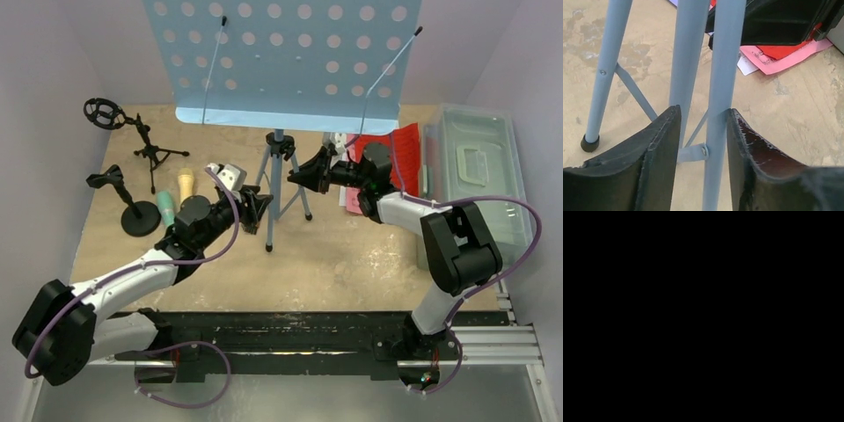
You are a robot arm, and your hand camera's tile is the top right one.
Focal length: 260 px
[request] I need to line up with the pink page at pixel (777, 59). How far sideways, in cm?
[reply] Right: 11.5cm
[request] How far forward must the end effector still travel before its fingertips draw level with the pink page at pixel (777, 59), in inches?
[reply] 9.4in
